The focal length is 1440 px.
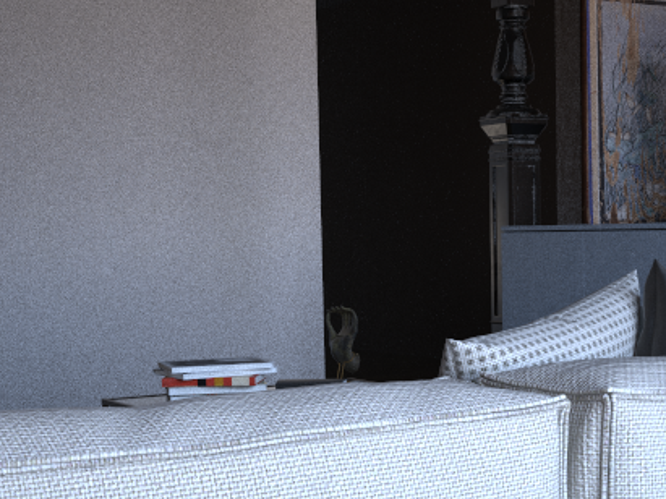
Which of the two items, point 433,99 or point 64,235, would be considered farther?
point 433,99

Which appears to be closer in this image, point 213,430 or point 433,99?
point 213,430

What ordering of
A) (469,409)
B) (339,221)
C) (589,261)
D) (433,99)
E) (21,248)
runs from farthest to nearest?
(339,221) > (433,99) > (21,248) > (589,261) > (469,409)

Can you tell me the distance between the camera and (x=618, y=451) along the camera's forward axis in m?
1.64

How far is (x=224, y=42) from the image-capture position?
7.10 meters

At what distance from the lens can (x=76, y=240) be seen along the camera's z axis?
22.1 ft

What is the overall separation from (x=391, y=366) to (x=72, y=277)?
262 centimetres

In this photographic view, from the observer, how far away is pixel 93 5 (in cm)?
678

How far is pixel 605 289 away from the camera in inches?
86.3

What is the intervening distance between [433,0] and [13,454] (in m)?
8.05

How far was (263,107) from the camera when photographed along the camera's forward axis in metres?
7.19

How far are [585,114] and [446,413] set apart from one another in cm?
675

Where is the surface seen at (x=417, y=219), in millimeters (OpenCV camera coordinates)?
(550, -192, 9373)

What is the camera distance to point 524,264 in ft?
17.0

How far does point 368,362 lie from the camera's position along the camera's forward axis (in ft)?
29.9

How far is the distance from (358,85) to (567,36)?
2.21 m

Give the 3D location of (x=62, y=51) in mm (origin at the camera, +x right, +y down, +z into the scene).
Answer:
(-1233, -901, 6707)

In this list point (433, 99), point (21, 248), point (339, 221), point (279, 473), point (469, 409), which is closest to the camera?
point (279, 473)

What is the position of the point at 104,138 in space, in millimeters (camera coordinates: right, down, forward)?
(-1061, -512, 6801)

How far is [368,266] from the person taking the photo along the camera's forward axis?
994 cm

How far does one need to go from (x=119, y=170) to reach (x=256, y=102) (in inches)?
31.5

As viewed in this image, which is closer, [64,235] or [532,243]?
[532,243]

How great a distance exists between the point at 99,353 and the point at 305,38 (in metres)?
1.89
